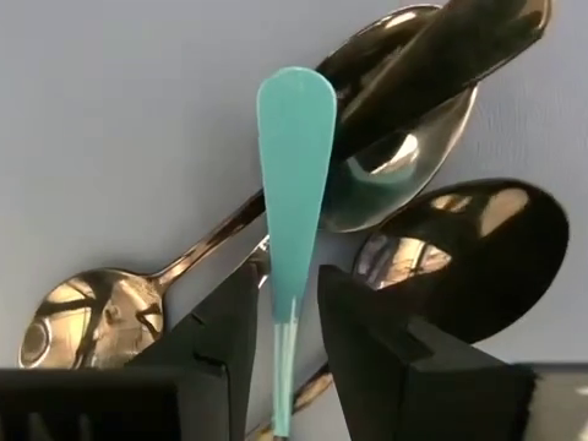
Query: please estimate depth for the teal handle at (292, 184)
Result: 8.5 cm
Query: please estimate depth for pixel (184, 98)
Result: 9.7 cm
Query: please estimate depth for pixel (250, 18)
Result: 9.1 cm
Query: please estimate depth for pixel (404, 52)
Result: 8.1 cm
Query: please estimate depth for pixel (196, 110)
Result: 9.7 cm
